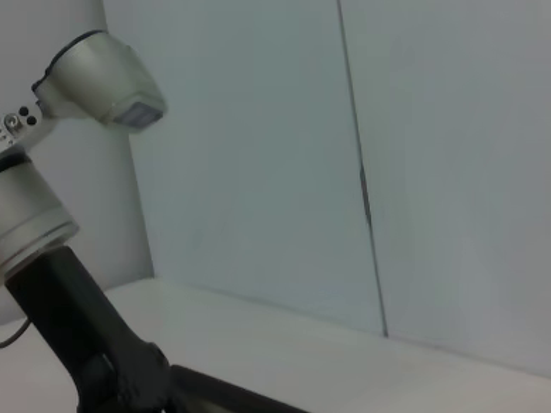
Input: Is the white wall located at x=480, y=85 nearer the camera than the point at x=356, y=326 is? Reply YES or NO.
Output: YES
Input: Find the distance between the point at x=438, y=388 and the camera. Tell me briefly.
Output: 65.8 cm from the camera.
Input: How far away from the viewer does the point at x=170, y=173 sit? Tell me briefly.
Output: Close to 100.9 cm.
